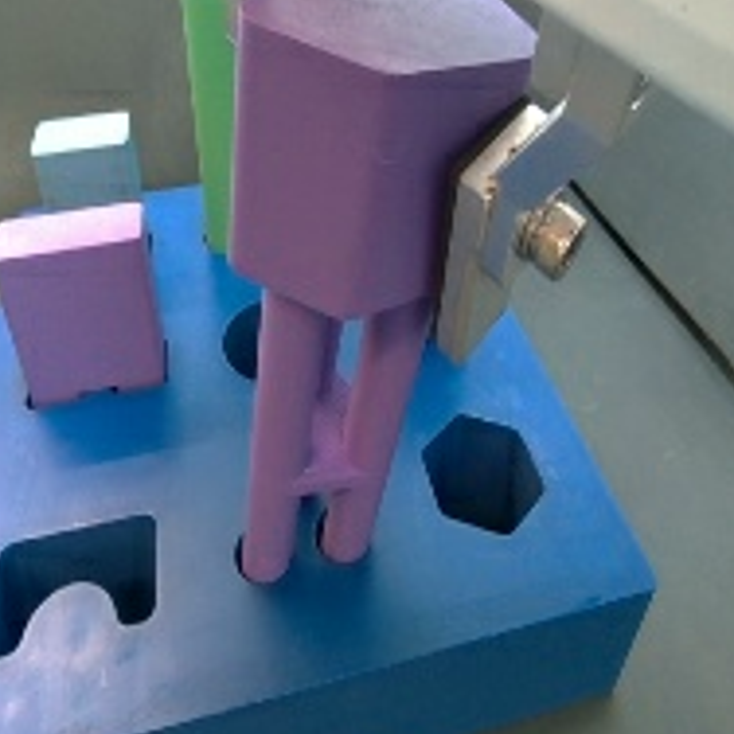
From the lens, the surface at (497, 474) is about 24.9cm away.
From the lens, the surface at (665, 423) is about 31.3cm away.
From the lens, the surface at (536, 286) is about 37.7cm away.
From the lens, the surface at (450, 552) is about 20.3cm away.
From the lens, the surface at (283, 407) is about 15.3cm away.
